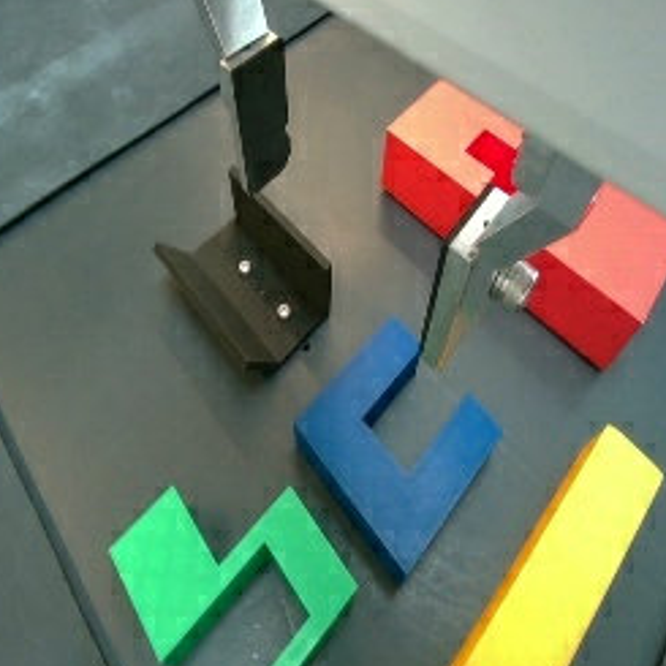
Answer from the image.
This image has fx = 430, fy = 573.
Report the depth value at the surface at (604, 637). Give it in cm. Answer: 26.0
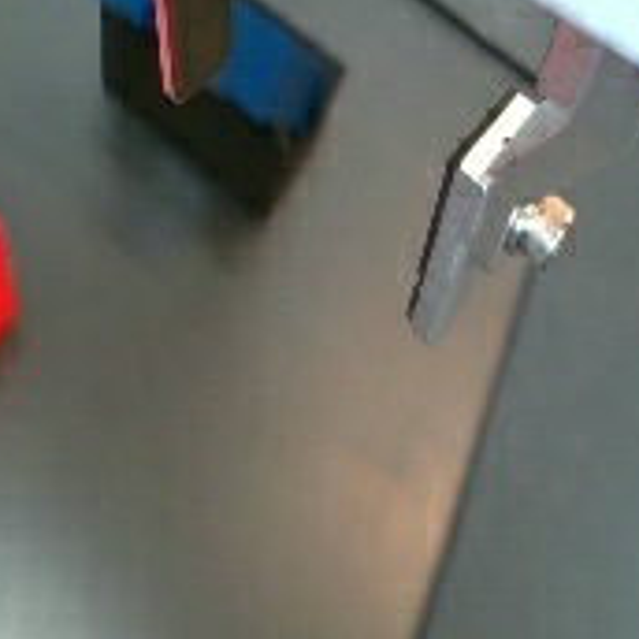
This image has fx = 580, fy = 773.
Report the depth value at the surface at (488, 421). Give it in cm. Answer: 32.5
